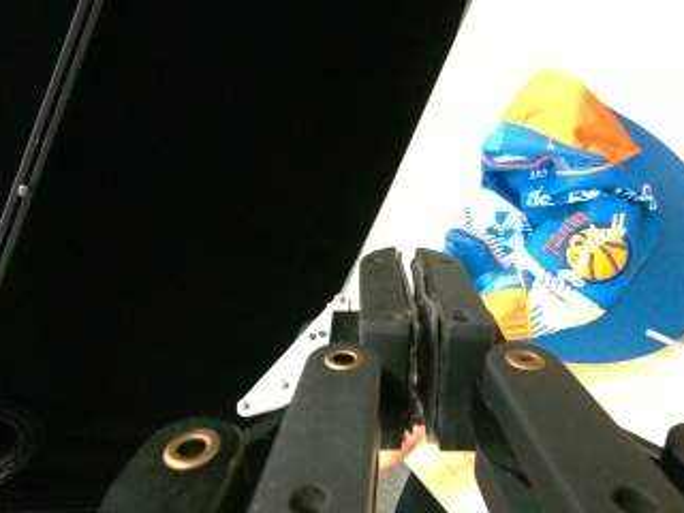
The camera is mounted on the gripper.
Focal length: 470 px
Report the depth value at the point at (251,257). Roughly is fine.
Approximately 131 centimeters.

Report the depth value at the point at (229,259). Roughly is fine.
Approximately 129 centimeters.

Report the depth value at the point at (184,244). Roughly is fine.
Approximately 122 centimeters.

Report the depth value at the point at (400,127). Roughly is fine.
Approximately 132 centimeters.

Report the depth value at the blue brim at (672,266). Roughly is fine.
Approximately 26 centimeters.

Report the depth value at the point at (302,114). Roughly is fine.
Approximately 120 centimeters.

